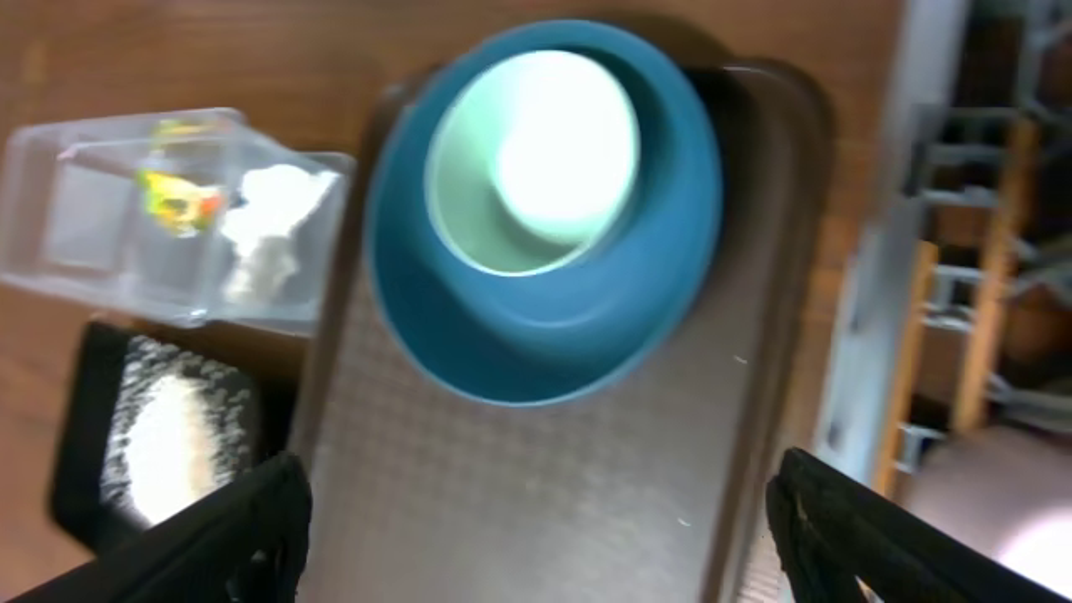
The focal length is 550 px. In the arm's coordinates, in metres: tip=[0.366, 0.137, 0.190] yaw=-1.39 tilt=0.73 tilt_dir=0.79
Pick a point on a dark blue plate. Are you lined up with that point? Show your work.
Dark blue plate: at (526, 340)
Spot straight below the gripper: (716, 424)
Offset right in the picture ≈ -0.104 m
Offset up in the picture ≈ 0.043 m
Picture right, in the arm's axes = (cos(yaw), sin(yaw)) = (cos(-1.39), sin(-1.39)) = (0.180, -0.984)
Picture up, in the arm's axes = (-sin(yaw), cos(yaw)) = (0.984, 0.180)
Move = offset right · picture right + offset up · picture up = -0.104 · (0.180, -0.984) + 0.043 · (0.984, 0.180) = (0.024, 0.110) m
New position = tip + move = (0.366, 0.137) + (0.024, 0.110) = (0.390, 0.247) m
Distance to move = √(0.024² + 0.110²) = 0.113 m
Lined up (within 0.02 m)? 0.113 ≥ 0.02, so no
